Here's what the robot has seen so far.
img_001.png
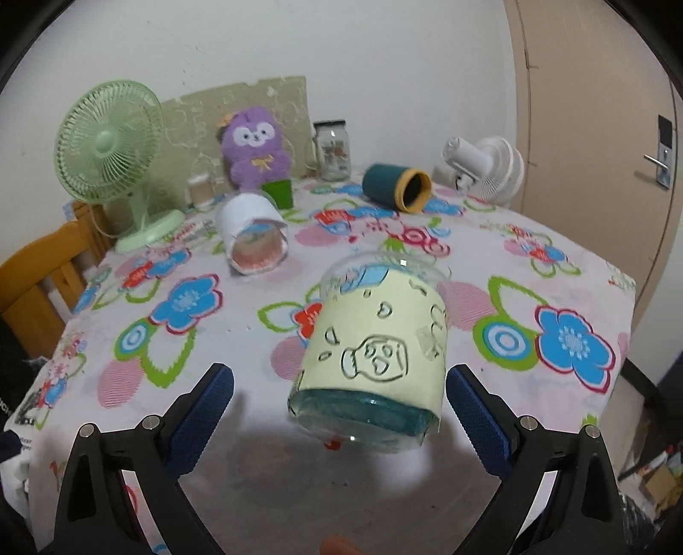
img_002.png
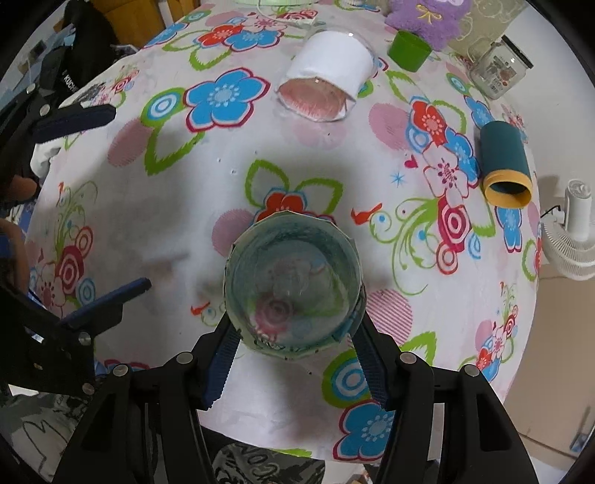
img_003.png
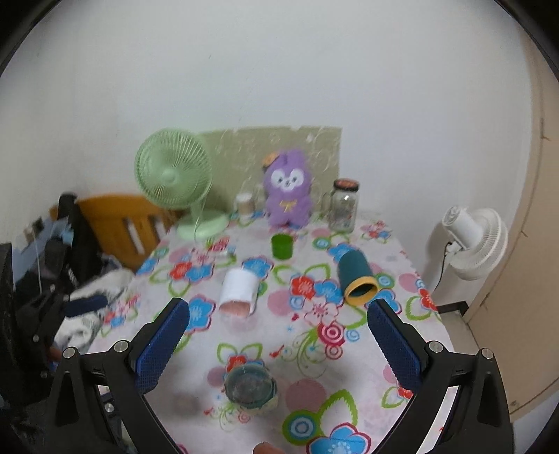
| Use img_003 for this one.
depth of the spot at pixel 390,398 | 217 millimeters |
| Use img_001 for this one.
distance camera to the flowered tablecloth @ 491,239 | 280 millimeters |
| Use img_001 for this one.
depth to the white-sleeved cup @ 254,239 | 239 millimeters |
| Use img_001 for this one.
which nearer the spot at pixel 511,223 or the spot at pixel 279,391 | the spot at pixel 279,391 |
